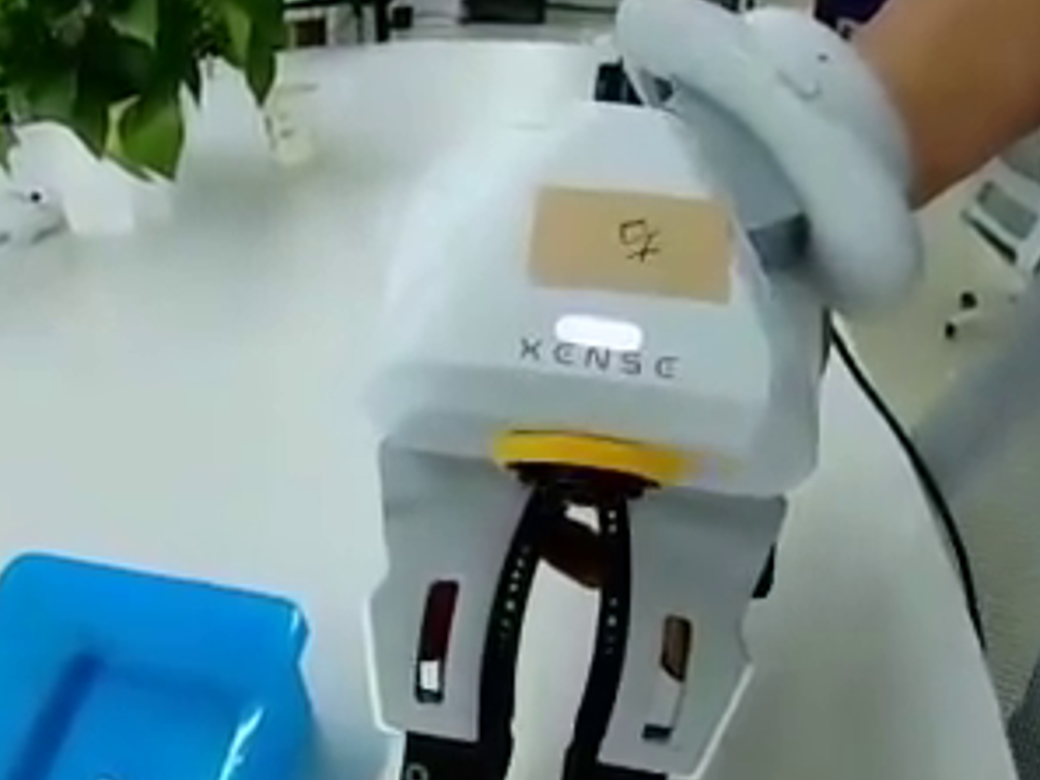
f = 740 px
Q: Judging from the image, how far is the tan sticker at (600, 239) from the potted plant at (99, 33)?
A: 57.4 cm
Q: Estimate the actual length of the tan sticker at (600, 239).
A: 2.5 cm
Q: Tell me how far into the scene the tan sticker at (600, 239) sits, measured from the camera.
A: 8.8 cm
